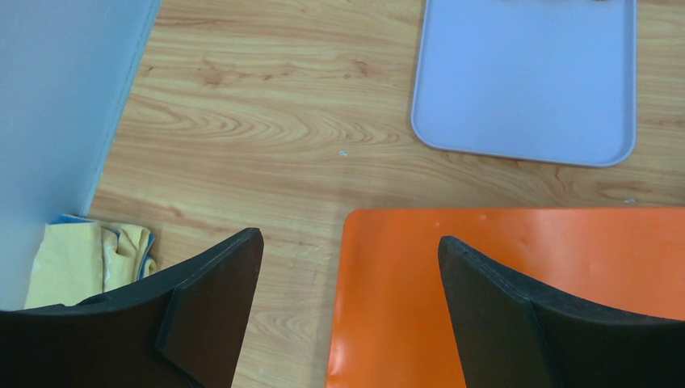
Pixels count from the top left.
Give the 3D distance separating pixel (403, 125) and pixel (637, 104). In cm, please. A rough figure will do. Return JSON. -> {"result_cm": 24}
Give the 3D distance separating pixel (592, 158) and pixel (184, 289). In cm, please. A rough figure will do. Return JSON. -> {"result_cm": 40}
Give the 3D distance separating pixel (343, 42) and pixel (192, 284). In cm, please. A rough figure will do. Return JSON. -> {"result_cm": 39}
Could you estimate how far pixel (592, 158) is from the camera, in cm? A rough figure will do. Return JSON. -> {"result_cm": 35}
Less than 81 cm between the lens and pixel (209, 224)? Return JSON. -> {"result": true}
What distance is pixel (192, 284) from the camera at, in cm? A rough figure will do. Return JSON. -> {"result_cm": 9}
